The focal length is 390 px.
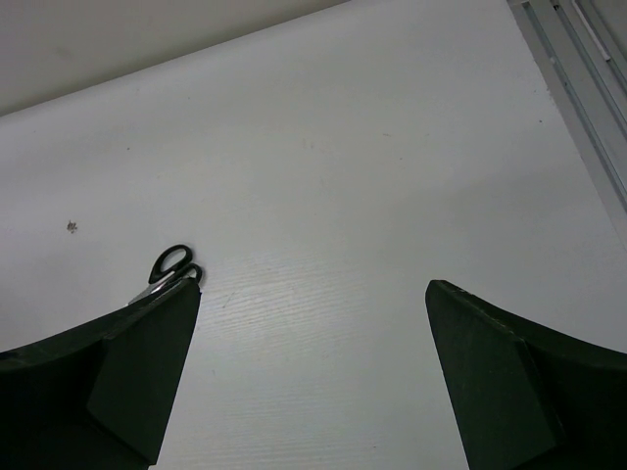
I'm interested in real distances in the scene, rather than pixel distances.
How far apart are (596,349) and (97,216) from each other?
1.840 feet

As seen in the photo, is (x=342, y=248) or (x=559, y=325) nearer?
(x=559, y=325)

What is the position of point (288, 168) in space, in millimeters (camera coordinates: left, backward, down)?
(26, -463, -77)

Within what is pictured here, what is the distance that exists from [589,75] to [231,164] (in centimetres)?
42.4

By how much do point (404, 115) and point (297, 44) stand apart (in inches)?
7.96

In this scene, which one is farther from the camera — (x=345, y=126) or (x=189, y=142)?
(x=189, y=142)

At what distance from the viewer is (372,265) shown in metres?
0.39

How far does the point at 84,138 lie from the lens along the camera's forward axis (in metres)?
0.59

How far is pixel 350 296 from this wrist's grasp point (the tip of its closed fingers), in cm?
24.2

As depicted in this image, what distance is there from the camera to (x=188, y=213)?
477 millimetres

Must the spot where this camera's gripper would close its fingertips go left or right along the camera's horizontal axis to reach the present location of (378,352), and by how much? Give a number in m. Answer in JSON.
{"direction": "right", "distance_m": 0.063}

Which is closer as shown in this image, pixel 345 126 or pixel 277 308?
pixel 277 308

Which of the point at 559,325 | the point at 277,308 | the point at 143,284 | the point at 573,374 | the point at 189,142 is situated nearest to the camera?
the point at 573,374

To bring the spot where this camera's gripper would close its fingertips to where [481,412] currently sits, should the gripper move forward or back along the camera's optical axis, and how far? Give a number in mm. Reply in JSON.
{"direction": "back", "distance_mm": 49}

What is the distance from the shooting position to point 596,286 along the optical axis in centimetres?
33.0

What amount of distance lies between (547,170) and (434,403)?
0.25 metres

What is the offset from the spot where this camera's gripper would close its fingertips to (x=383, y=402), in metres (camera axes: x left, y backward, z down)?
(-0.065, -0.191, 0.129)

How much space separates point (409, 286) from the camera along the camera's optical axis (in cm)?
37.2

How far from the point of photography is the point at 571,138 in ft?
1.26

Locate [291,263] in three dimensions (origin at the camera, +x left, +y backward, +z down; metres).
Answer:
(0.020, -0.415, 0.033)

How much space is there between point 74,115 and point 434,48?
1.810 feet

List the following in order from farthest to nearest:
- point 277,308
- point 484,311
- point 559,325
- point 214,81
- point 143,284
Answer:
point 214,81
point 143,284
point 277,308
point 559,325
point 484,311

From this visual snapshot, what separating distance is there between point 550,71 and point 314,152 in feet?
0.93

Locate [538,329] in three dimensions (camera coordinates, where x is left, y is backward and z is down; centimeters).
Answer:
(-5.5, -9.3, 2.3)

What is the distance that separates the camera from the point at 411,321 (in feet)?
1.18

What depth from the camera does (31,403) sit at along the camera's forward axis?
0.207 ft

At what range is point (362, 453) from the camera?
0.33 meters
